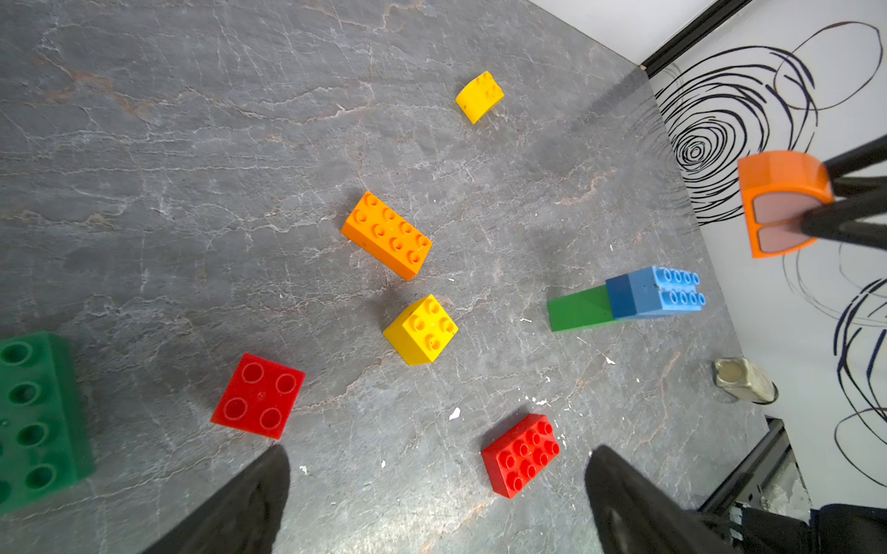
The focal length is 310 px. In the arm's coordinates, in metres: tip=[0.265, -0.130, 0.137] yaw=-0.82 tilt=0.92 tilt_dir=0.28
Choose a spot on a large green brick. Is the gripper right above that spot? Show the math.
Large green brick: at (580, 310)
Spot straight below the gripper: (338, 422)
Offset right in the picture ≈ 0.209 m
Offset up in the picture ≈ 0.086 m
Picture right, in the arm's axes = (cos(yaw), sin(yaw)) = (cos(-0.82), sin(-0.82)) = (0.682, -0.731)
Picture up, in the arm's axes = (-sin(yaw), cos(yaw)) = (0.731, 0.682)
Move = offset right × picture right + offset up × picture up = 0.209 × (0.682, -0.731) + 0.086 × (0.731, 0.682) = (0.205, -0.094) m
New position = tip + move = (0.265, -0.130) + (0.205, -0.094) = (0.470, -0.224) m
Length of the move = √(0.205² + (-0.094)²) = 0.226 m
Lined up (within 0.02 m)? 0.226 ≥ 0.02, so no
